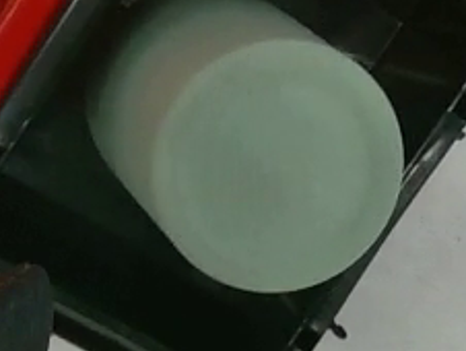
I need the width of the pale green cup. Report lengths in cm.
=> 5.7 centimetres
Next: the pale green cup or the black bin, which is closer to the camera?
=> the pale green cup
